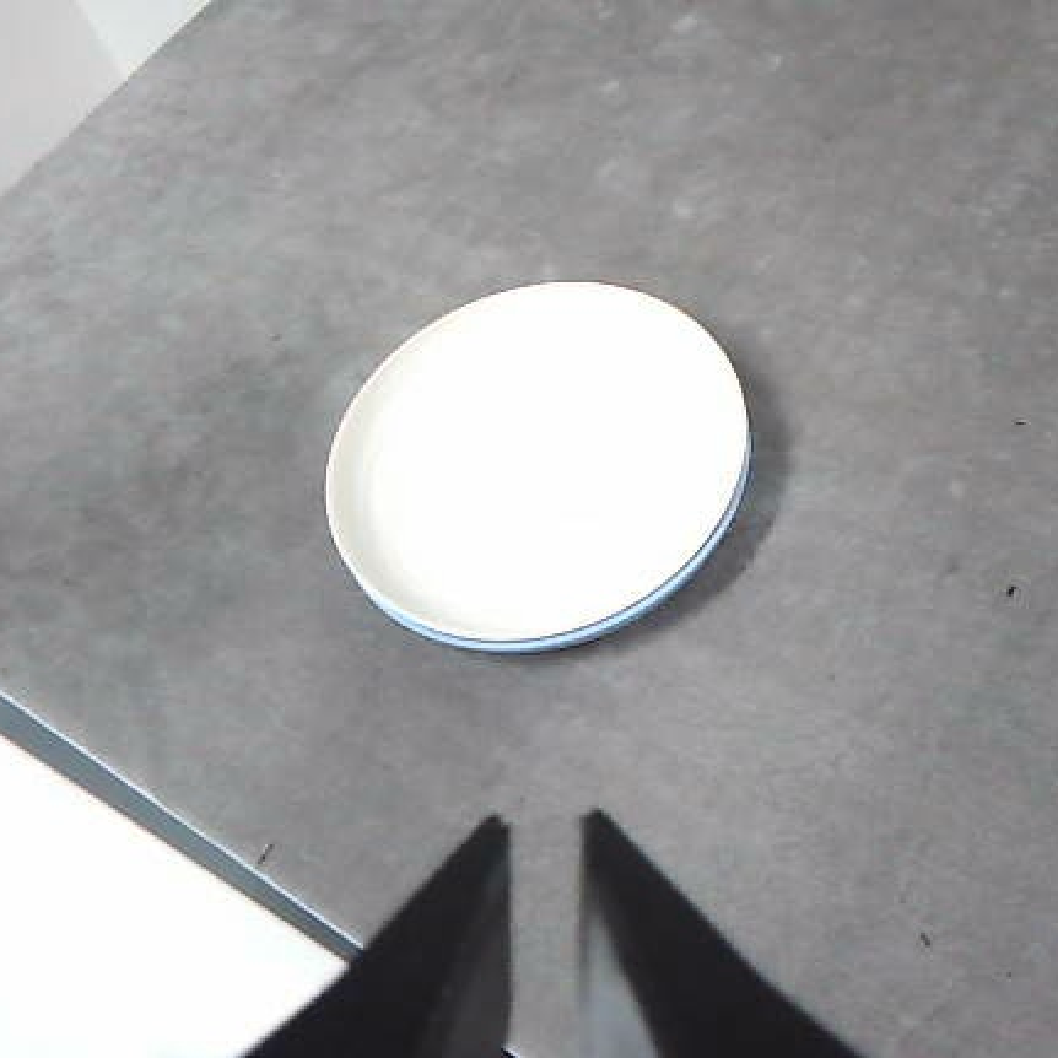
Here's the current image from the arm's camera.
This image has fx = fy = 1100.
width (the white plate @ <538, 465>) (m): 0.199
